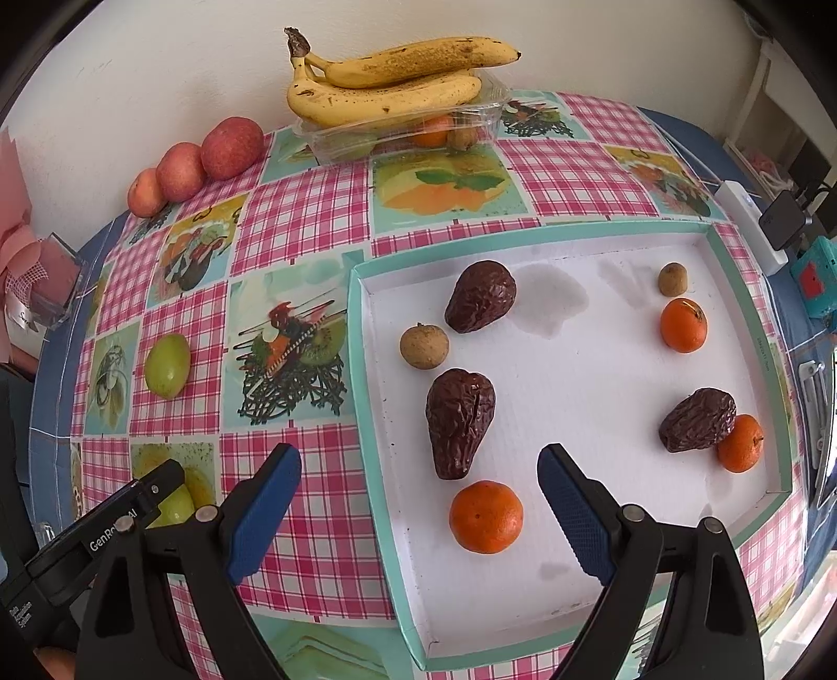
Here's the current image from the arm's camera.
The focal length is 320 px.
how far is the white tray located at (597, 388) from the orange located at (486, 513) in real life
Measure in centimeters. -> 9.8 centimeters
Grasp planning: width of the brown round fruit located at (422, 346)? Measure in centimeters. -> 2.6 centimeters
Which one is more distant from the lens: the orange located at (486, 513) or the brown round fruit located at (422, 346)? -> The brown round fruit
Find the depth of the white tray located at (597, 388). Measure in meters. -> 0.167 meters
